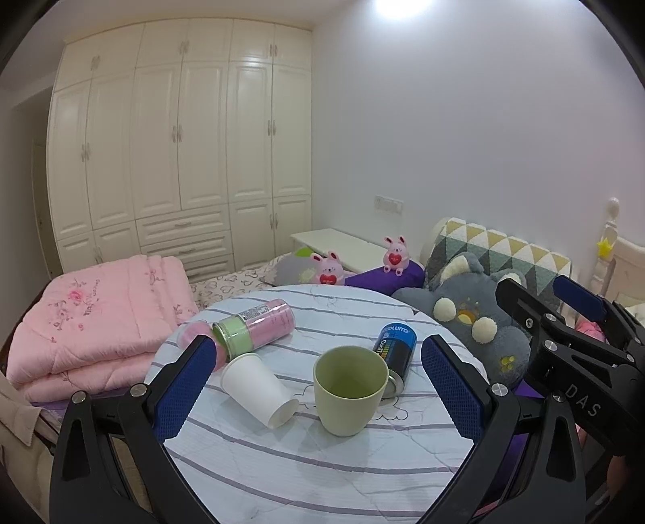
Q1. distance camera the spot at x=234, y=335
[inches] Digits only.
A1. 14.0

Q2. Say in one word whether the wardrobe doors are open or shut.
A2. Shut

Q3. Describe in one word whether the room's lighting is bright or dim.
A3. Bright

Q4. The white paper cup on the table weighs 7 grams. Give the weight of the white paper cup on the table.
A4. 7 grams

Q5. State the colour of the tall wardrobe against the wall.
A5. The tall wardrobe is white.

